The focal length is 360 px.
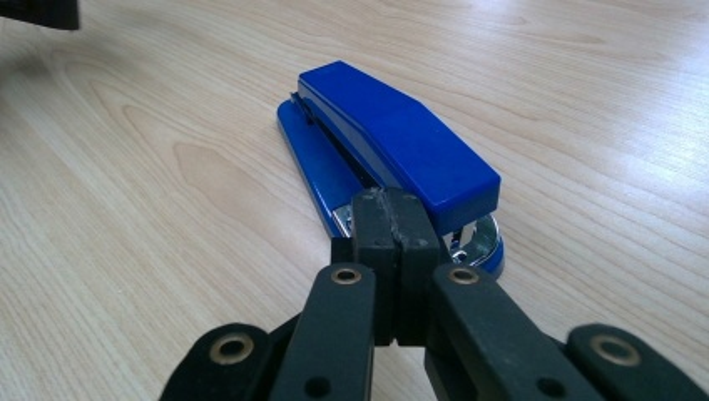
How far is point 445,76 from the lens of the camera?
220 mm

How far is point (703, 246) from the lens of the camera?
14.0 centimetres

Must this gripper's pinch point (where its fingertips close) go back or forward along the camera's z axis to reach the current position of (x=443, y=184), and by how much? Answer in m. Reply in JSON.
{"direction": "back", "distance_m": 0.018}

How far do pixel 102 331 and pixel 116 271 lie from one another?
0.03 meters

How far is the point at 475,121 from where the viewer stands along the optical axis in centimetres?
19.4

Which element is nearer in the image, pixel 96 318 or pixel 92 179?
pixel 96 318

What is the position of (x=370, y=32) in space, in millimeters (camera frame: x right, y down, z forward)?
(12, -120, 259)

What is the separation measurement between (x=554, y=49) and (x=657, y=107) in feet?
0.23

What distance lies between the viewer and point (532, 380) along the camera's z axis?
0.05 m

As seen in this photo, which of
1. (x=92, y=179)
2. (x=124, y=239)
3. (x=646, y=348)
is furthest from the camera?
(x=92, y=179)

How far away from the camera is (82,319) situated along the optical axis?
0.465 feet

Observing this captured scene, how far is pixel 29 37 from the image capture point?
297mm

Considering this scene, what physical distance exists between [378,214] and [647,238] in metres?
0.12

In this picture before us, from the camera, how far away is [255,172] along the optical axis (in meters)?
0.18

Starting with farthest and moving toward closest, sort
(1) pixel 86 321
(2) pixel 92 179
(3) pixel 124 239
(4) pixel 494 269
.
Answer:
(2) pixel 92 179 → (3) pixel 124 239 → (1) pixel 86 321 → (4) pixel 494 269

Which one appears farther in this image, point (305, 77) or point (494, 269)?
point (305, 77)

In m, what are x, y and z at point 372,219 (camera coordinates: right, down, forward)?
(0.004, 0.005, 0.088)

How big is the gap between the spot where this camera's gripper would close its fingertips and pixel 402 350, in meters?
0.05

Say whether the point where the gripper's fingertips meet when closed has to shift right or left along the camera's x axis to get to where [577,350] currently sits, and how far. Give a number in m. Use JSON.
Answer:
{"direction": "right", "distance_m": 0.025}

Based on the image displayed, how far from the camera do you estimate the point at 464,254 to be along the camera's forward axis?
0.392 feet

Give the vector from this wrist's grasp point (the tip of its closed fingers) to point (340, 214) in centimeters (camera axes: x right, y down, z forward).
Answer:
(-1.4, -0.1, 3.3)

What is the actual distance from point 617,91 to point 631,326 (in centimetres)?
13.8

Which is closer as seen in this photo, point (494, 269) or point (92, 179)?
point (494, 269)

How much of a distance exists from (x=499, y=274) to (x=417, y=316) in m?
0.07

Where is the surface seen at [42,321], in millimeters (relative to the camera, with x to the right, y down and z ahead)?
(-123, 48, 143)

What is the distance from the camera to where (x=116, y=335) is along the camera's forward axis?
5.39 inches

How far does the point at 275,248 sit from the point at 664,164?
0.18 meters
